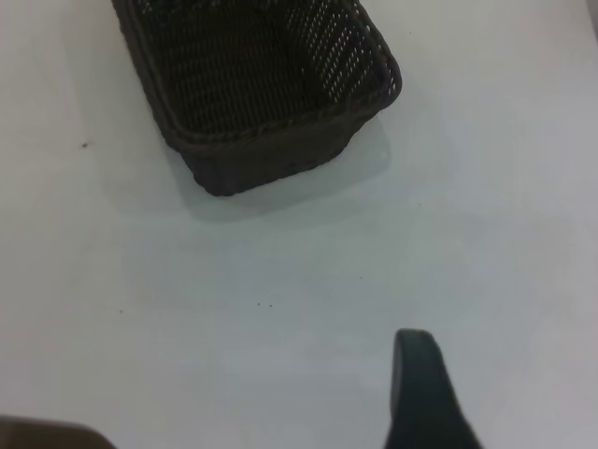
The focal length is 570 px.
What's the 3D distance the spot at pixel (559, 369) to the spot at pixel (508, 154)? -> 8.2 in
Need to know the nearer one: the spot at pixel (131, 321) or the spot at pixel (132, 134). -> The spot at pixel (131, 321)
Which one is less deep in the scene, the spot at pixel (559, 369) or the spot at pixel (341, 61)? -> The spot at pixel (559, 369)
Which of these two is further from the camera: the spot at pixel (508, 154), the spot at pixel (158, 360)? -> The spot at pixel (508, 154)
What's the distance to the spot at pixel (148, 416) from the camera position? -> 16.2 in
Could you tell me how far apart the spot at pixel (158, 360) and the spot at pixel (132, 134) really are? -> 8.9 in
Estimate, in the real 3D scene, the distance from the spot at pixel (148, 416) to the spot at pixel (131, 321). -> 3.0 in
